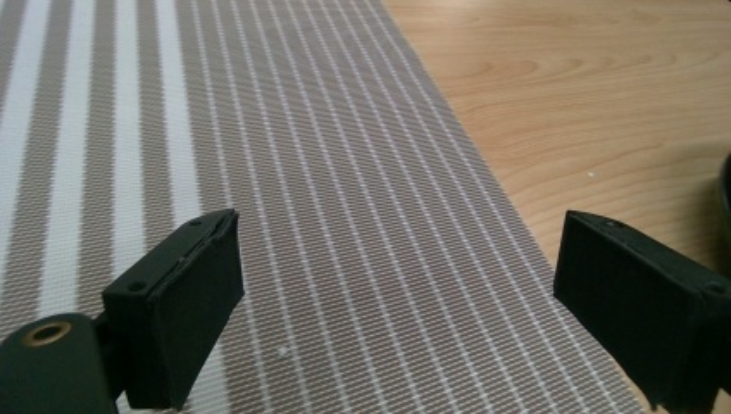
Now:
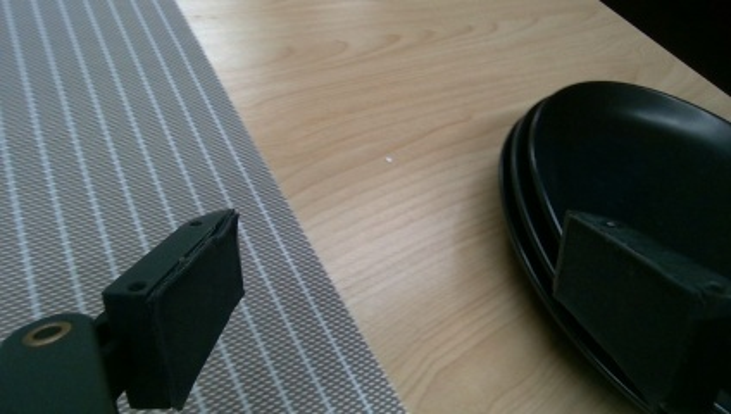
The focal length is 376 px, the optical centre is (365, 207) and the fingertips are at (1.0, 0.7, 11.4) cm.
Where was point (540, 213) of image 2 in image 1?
out of view
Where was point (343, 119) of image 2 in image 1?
[545, 132]
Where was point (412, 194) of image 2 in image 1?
[616, 209]
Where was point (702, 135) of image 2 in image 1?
out of view
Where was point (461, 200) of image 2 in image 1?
[664, 222]
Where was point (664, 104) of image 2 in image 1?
out of view
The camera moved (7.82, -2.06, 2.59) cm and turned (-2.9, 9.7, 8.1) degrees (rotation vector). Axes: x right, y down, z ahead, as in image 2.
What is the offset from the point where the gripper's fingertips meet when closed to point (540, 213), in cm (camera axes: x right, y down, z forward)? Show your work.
Same point in image 1: out of view, so can't triangulate
Estimated depth: about 16.9 cm
Right of the camera = (x - centre x) * depth / focal length = (540 - 365) * 16.9 / 376 = 7.9 cm
Down from the camera = (y - centre y) * depth / focal length = (213 - 207) * 16.9 / 376 = 0.3 cm
From the fingertips = (right, down, depth) - fingertips = (7.9, 0.3, 16.9) - (1.0, 0.7, 11.4) = (6.9, -0.4, 5.5) cm
Between the fingers? no
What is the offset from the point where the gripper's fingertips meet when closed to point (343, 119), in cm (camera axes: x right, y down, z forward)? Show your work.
Same point in image 1: (545, 132)
Lens distortion: small
With the camera's turn undone = (545, 132) rotated by (2.9, -9.7, -8.1) degrees = (461, 98)
Disparity in x = 461 - 343 = 118 px
Pixels from centre = 461 - 365 = 96 px
Depth = (focal length * move right - pixels from centre * move ahead) / disparity = (376 * 7.82 - 96 * 2.59) / 118 = (2940.32 - 248.64) / 118 = 2691.68 / 118 = 22.8 cm
Right of the camera = (x - centre x) * depth / focal length = (343 - 365) * 22.8 / 376 = -1.3 cm
Down from the camera = (y - centre y) * depth / focal length = (119 - 207) * 22.8 / 376 = -5.3 cm
From the fingertips = (right, down, depth) - fingertips = (-1.3, -5.3, 22.8) - (1.0, 0.7, 11.4) = (-2.3, -6.0, 11.4) cm
Between the fingers? no
